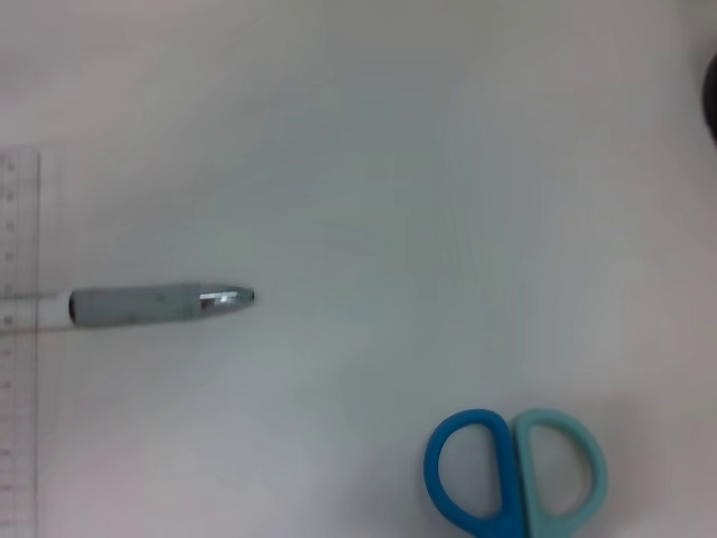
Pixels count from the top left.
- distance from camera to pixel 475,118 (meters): 0.24
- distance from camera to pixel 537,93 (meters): 0.25
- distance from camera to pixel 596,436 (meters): 0.21
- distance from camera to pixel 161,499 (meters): 0.20
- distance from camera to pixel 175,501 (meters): 0.20
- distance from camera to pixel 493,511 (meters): 0.20
